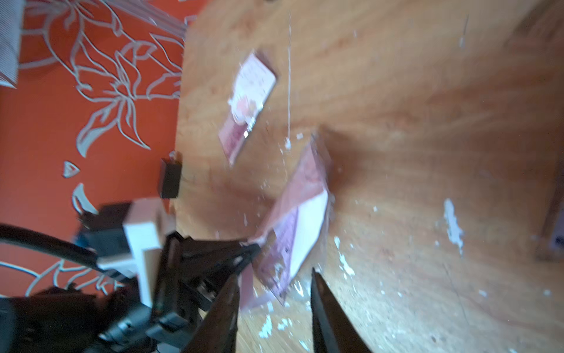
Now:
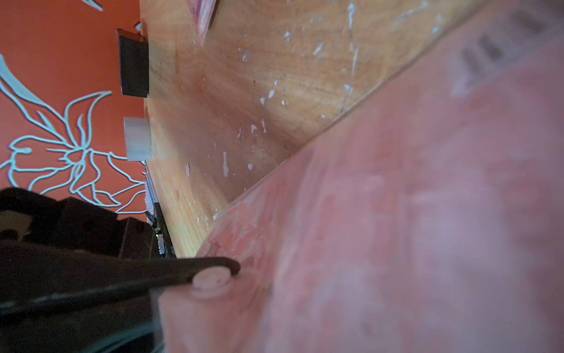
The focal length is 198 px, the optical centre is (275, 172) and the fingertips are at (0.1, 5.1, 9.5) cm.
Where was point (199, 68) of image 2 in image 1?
[228, 177]
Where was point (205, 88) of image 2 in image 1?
[231, 186]
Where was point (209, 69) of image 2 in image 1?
[234, 177]
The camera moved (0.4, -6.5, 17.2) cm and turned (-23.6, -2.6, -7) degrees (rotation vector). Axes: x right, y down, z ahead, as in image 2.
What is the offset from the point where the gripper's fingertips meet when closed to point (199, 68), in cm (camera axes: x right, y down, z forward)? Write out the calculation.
In image 1: (228, 177)
Lens distortion: small
Corrected for the turn = (228, 177) rotated by (23.6, 2.6, 7) degrees = (239, 86)
Disparity in x = 239 - 199 = 40 px
Pixels from centre = 239 - 275 = -36 px
Depth = (focal length * move right - pixels from centre * move ahead) / disparity = (198 * 0.4 - (-36) * 17.2) / 40 = (79.2 - (-619.2)) / 40 = 698.4 / 40 = 17.5 cm
Right of the camera ~ -6.7 cm
Down from the camera ~ -8.5 cm
Offset = (right, down, depth) - fingertips = (-6.7, -8.5, 17.5) - (0.1, 5.1, 9.5) = (-6.8, -13.6, 8.0) cm
Between the fingers? no
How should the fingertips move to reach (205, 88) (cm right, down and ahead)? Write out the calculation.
In image 1: (231, 186)
Lens distortion: small
Corrected for the turn = (231, 186) rotated by (23.6, 2.6, 7) degrees = (242, 97)
Disparity in x = 242 - 205 = 37 px
Pixels from centre = 242 - 275 = -33 px
Depth = (focal length * move right - pixels from centre * move ahead) / disparity = (198 * 0.4 - (-33) * 17.2) / 37 = (79.2 - (-567.6)) / 37 = 646.8 / 37 = 17.5 cm
Right of the camera ~ -6.2 cm
Down from the camera ~ -6.9 cm
Offset = (right, down, depth) - fingertips = (-6.2, -6.9, 17.5) - (0.1, 5.1, 9.5) = (-6.3, -12.0, 8.0) cm
Between the fingers? no
